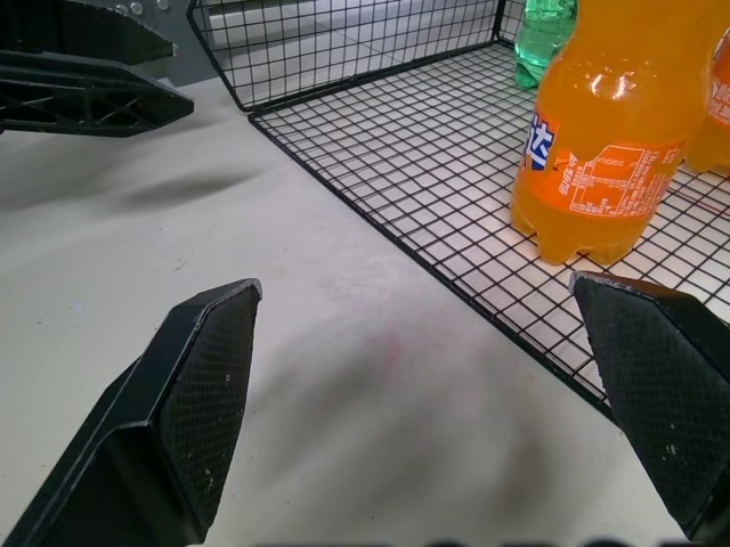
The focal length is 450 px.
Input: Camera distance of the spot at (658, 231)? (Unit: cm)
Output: 22.2 cm.
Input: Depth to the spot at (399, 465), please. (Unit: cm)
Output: 14.1 cm.
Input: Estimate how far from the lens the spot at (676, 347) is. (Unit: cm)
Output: 6.9 cm.
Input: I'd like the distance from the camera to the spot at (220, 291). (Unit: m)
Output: 0.089 m.
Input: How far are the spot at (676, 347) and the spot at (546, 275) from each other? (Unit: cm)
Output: 14.0 cm.
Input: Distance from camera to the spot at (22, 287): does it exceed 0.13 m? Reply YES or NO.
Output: YES.
